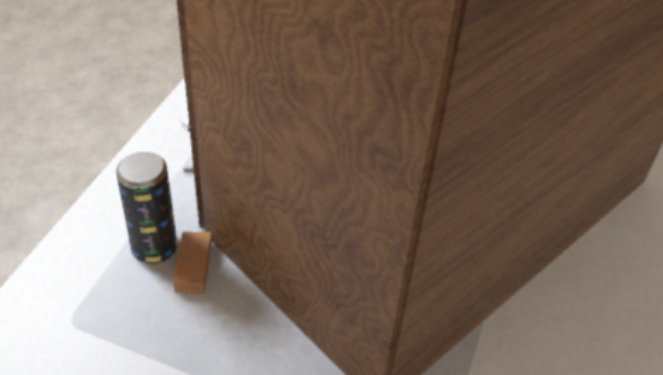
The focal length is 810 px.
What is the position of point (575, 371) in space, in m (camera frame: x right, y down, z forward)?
(0.251, 0.189, 0.845)

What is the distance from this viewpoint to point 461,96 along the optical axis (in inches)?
20.64

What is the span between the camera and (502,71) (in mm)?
546

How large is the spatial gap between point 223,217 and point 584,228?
423 millimetres

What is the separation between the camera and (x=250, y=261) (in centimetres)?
87.4

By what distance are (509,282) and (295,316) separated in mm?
229

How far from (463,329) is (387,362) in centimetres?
13.2

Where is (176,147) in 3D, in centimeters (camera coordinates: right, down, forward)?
(-20.0, -5.1, 103.5)

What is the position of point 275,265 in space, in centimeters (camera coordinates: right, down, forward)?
(-5.7, 8.0, 82.7)

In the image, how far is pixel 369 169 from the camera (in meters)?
0.608

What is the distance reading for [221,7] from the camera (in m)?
0.657

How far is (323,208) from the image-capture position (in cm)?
69.2

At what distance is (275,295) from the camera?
86.5cm

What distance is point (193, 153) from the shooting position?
0.852 meters

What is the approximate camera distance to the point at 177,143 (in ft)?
3.412
